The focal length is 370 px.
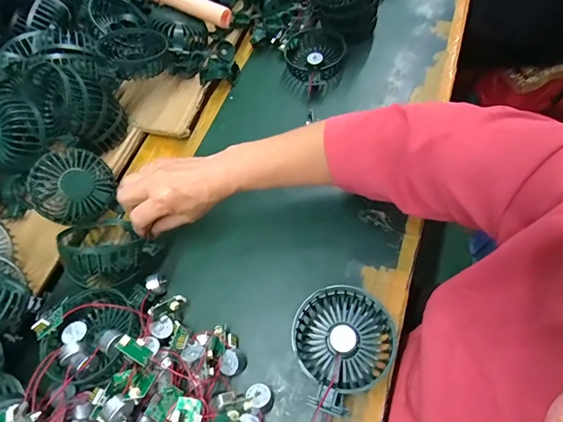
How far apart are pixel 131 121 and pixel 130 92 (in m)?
0.059

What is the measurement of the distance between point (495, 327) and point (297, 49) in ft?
1.573

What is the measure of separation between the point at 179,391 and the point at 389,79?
47.4 cm

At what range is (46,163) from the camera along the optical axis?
1.292 ft

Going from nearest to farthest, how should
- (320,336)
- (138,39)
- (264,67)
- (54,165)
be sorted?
(320,336) < (54,165) < (138,39) < (264,67)

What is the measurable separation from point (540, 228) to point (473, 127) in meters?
0.106

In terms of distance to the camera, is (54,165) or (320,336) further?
(54,165)

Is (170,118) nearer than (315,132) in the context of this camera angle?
No

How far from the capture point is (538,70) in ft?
2.700

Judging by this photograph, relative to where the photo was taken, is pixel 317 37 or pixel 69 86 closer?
pixel 69 86

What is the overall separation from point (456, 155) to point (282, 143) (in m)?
0.158

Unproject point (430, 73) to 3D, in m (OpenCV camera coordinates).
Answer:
(0.214, -0.197, 0.529)

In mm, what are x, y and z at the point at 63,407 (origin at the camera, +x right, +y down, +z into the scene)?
(-194, 175, 328)

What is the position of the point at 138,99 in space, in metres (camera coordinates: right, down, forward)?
(-0.214, -0.167, 0.551)

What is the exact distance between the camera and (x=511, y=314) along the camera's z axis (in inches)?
10.25

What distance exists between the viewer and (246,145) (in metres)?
0.387

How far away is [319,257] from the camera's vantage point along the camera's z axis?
1.373 ft

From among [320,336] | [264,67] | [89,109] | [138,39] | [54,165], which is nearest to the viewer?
[320,336]

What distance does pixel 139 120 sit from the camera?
530mm

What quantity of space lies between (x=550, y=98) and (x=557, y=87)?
0.171 ft

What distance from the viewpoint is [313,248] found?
1.391 ft

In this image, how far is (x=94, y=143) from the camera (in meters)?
0.480

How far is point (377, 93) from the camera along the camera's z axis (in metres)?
0.530
